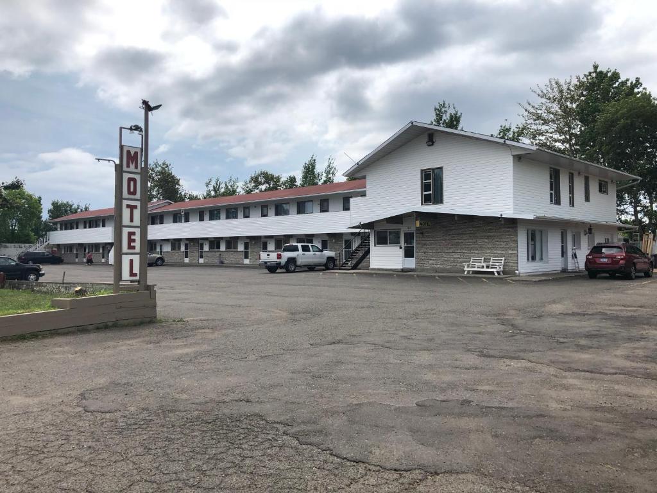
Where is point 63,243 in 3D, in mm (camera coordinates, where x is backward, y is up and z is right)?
(-66000, 387, -35578)

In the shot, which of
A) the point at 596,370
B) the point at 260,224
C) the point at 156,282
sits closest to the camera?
the point at 596,370

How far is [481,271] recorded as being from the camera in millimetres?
24766

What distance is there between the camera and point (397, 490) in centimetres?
325

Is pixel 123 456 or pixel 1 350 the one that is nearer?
pixel 123 456

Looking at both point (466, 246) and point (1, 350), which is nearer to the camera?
point (1, 350)

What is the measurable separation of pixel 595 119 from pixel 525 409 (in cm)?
4648

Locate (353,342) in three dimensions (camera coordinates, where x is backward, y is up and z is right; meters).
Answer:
(-8.40, -1.64, 0.42)

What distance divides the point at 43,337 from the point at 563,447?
8748 millimetres

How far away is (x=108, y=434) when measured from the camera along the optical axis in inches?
166

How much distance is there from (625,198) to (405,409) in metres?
48.9

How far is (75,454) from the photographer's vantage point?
3.81 m

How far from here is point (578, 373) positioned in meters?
6.25

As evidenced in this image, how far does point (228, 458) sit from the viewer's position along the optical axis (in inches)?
147

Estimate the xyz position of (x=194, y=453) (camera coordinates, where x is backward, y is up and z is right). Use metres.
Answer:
(-3.81, -1.60, -1.04)

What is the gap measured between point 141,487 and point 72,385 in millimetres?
3125

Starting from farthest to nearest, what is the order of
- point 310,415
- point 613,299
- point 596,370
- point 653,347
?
point 613,299
point 653,347
point 596,370
point 310,415

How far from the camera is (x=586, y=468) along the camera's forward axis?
3527mm

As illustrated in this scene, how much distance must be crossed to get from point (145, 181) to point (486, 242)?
59.5 ft

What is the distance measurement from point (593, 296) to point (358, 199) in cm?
1723

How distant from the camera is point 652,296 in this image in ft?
49.5

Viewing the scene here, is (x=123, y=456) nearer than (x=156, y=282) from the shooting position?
Yes

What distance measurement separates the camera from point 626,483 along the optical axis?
3.32 meters
